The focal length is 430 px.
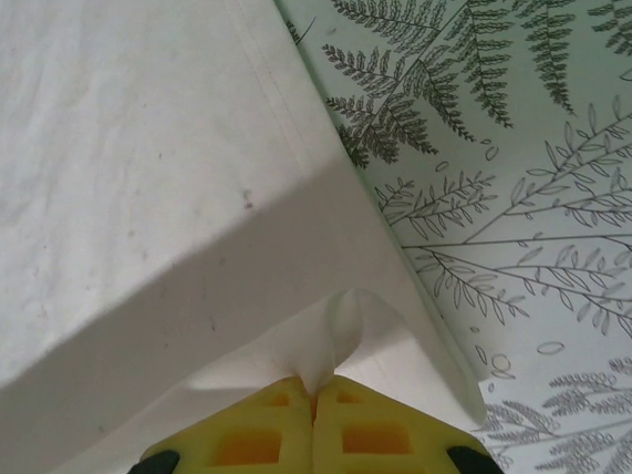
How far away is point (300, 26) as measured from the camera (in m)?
0.174

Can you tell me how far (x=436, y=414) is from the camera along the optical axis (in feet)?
0.522

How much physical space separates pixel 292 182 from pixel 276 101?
3.5cm

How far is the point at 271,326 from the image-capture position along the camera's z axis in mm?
186

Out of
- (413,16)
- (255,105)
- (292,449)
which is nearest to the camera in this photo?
(292,449)

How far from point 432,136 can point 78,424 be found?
243 mm

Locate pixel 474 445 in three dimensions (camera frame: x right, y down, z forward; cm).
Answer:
(2.4, 3.1, 6.5)

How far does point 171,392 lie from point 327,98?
0.516 ft

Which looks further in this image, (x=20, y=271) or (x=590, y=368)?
(x=20, y=271)

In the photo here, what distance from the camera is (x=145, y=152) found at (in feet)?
0.690

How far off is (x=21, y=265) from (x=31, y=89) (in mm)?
104

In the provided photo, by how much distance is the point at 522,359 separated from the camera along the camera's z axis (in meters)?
0.148

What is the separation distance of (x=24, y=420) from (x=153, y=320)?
0.427 ft

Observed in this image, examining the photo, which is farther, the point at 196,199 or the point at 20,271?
the point at 20,271

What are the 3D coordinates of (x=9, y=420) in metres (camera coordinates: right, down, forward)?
(-0.195, 0.116, 0.268)

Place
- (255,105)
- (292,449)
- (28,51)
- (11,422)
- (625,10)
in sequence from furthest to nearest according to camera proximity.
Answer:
(11,422)
(28,51)
(255,105)
(625,10)
(292,449)

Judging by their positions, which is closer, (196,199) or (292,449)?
(292,449)

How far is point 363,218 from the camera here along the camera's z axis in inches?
6.60

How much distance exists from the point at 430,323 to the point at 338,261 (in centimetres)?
4.2

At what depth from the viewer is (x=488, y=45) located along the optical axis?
0.147 meters

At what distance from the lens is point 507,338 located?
150 millimetres

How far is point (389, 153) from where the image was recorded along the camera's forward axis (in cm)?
16.3

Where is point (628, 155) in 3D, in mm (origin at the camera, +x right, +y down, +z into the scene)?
(96, -25, 133)
